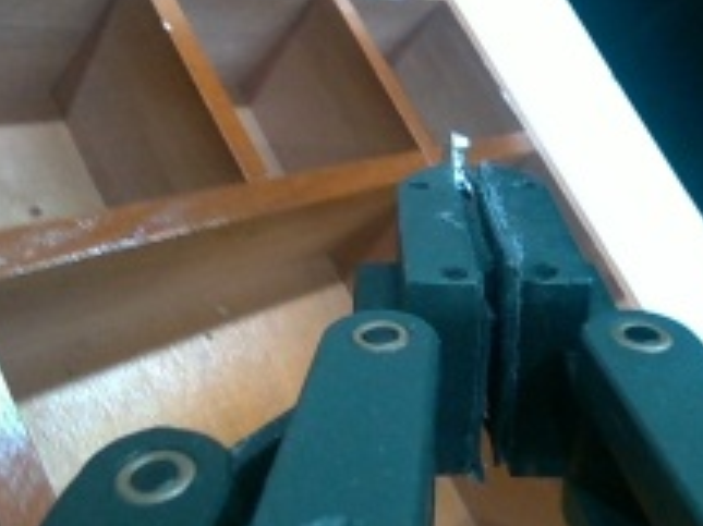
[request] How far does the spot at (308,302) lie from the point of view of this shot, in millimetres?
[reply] 210 mm from the camera.
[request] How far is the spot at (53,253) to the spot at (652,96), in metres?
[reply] approx 1.142 m
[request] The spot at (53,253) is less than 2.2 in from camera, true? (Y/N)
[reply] N
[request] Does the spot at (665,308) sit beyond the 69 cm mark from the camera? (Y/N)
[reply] N
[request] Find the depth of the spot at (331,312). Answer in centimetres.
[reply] Depth: 21.4 cm.
